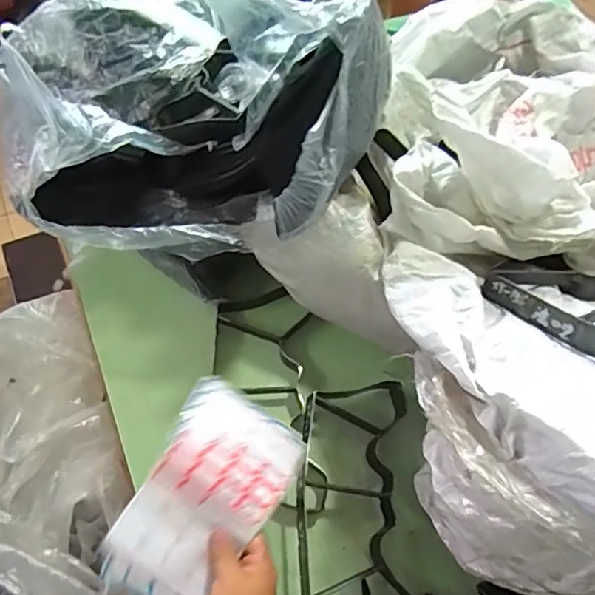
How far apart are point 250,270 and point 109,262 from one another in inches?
7.80

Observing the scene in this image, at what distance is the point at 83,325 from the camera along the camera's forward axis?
0.777m

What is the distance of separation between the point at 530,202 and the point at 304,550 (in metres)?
0.448

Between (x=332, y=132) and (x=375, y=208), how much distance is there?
0.150m

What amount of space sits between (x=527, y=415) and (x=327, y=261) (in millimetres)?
265

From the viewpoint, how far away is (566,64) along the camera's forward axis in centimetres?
74.0

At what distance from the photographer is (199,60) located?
0.673 meters

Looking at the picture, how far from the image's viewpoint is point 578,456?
1.377ft

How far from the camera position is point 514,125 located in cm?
65.0

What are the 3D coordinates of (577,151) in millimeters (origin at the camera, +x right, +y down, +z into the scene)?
(356, -184, 715)

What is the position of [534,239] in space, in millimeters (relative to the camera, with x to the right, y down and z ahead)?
(256, -61, 600)

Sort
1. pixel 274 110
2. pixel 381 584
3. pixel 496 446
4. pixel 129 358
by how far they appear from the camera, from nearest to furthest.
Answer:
pixel 496 446
pixel 274 110
pixel 381 584
pixel 129 358

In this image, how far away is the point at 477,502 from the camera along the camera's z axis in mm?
473

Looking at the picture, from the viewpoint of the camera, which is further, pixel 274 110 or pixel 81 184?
pixel 81 184

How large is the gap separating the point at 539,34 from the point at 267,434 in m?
0.622

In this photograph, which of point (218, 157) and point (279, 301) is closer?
point (218, 157)

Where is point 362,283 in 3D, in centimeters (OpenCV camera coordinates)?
(7.2, -1.5, 60.5)

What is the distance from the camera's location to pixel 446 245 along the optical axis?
60.8 cm

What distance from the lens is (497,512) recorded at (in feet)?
1.513

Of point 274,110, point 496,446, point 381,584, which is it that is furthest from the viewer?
point 381,584

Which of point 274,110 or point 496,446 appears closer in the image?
point 496,446

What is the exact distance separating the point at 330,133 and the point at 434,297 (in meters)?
0.191

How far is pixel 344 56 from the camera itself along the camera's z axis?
504 mm
